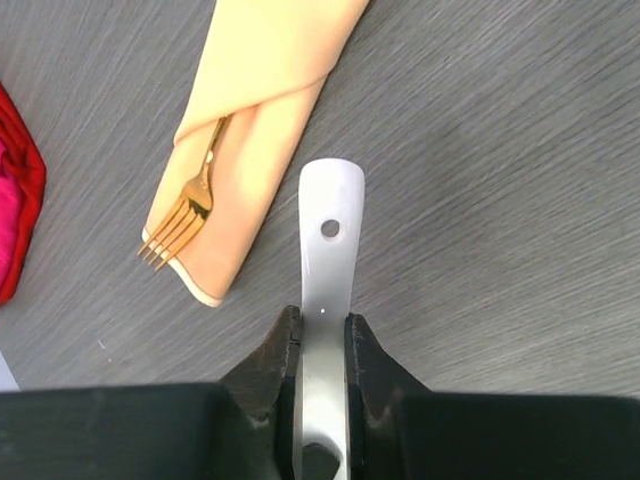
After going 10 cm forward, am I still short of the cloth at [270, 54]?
yes
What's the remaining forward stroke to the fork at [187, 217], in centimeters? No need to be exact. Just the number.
14
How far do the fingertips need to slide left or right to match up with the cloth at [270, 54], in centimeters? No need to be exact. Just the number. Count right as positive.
-3
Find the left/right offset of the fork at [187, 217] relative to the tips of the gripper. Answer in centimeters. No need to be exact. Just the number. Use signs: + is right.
-10
